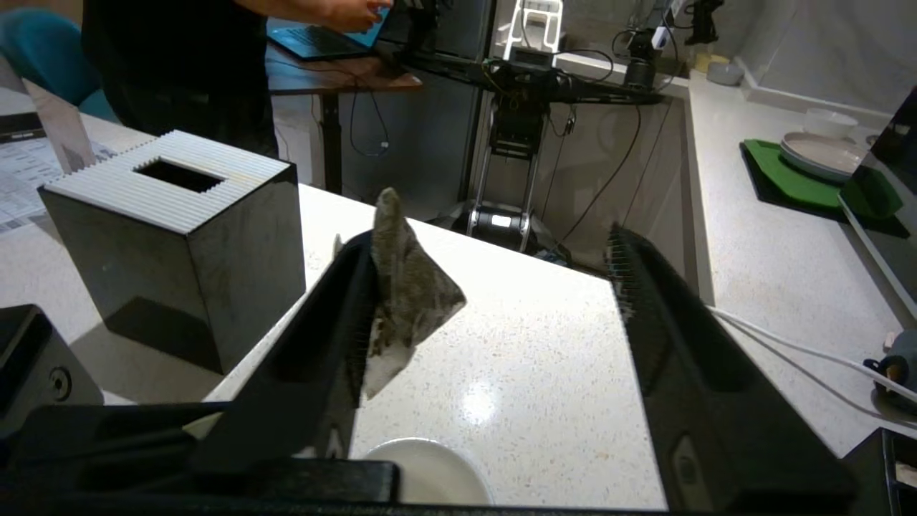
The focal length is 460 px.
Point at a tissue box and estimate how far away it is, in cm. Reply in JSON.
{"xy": [175, 244], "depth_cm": 32.9}
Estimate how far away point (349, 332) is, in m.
0.088
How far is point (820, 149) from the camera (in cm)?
93.8
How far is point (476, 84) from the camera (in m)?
1.378
